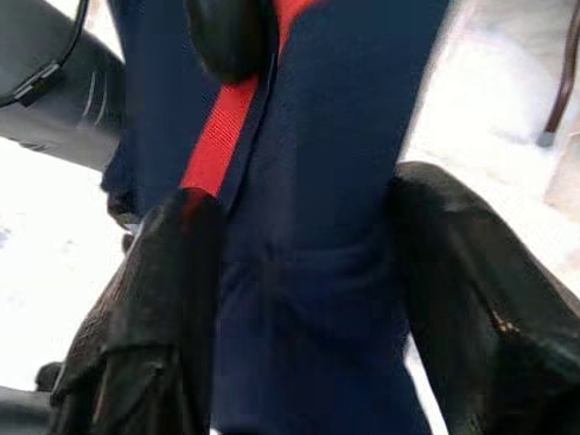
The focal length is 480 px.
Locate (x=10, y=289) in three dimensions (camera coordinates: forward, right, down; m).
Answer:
(0.794, -0.485, 0.125)

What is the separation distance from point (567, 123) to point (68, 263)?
3.336 ft

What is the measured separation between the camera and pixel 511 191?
963mm

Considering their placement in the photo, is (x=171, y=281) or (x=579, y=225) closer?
(x=171, y=281)

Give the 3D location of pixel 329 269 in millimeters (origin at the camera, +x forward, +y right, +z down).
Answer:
(88, 7, 10)

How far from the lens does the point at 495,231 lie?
0.232 ft

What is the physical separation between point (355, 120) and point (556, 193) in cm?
101.9

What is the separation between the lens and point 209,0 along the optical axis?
83 millimetres

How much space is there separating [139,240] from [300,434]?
51 mm

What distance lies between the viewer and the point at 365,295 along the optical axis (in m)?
0.090

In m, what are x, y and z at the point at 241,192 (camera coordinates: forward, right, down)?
(0.104, -0.011, -0.005)

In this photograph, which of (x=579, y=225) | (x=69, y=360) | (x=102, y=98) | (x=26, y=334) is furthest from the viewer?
(x=579, y=225)

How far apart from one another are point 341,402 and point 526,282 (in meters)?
0.047

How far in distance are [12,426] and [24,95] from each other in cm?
20.2

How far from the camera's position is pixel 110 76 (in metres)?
0.325

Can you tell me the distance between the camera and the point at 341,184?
8.3cm

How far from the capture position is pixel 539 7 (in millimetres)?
973

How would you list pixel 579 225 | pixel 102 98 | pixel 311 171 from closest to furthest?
1. pixel 311 171
2. pixel 102 98
3. pixel 579 225

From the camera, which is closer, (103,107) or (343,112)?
(343,112)

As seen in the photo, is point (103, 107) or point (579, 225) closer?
point (103, 107)

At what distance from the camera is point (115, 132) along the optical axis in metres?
0.346

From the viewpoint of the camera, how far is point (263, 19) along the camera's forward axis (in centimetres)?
8.5
